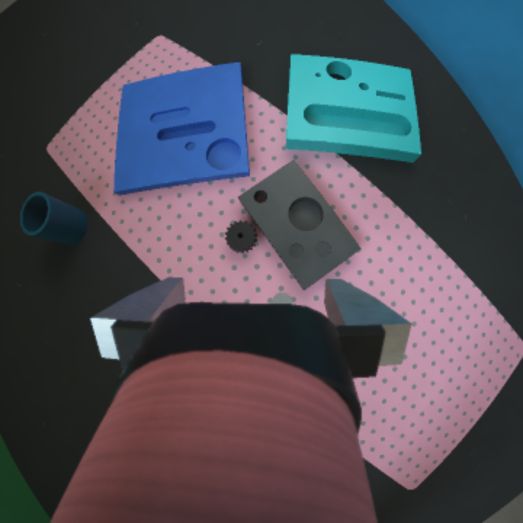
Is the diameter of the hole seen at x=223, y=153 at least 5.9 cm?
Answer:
no
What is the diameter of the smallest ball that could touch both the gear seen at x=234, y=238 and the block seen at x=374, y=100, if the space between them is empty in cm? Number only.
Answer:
9.8
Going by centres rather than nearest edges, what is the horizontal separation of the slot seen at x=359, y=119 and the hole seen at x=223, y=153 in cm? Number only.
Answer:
15.6
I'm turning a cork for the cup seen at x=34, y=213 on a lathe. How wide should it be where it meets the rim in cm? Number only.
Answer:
4.0
